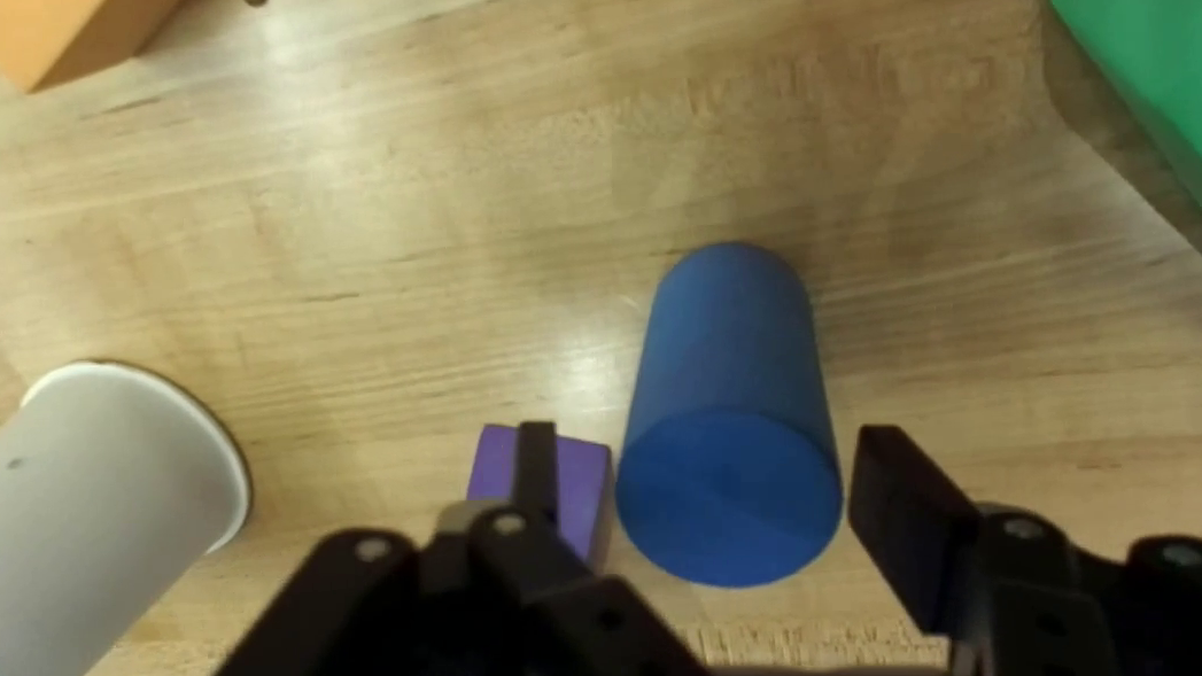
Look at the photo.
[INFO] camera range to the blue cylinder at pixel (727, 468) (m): 0.134
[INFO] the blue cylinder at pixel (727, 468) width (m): 0.033
